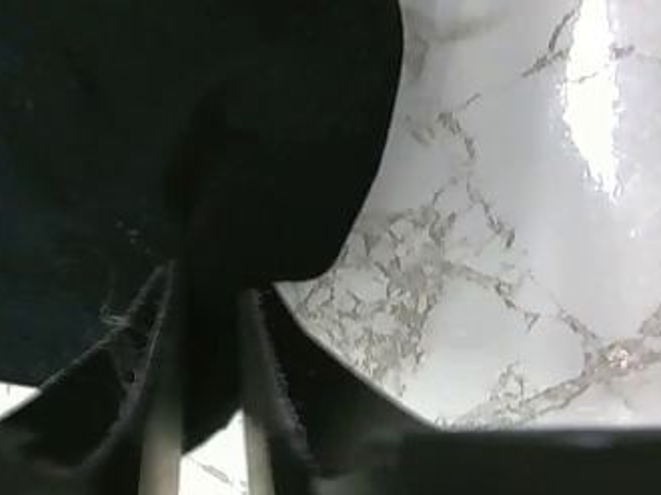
What's the 3D distance pixel (53, 299) to pixel (91, 137)?
A: 23 millimetres B: 39 millimetres C: 117 millimetres D: 68 millimetres
B
depth of pixel (625, 203)
A: 134 millimetres B: 85 millimetres C: 211 millimetres
A
Between pixel (611, 117) and pixel (379, 343), which is nearer the lens?
A: pixel (379, 343) B: pixel (611, 117)
B
How far is pixel (91, 137) from where the picture was taken?
A: 228 millimetres B: 140 millimetres C: 369 millimetres
B
Guess how far pixel (385, 345) is from the lens.
A: 153 millimetres B: 82 millimetres
A
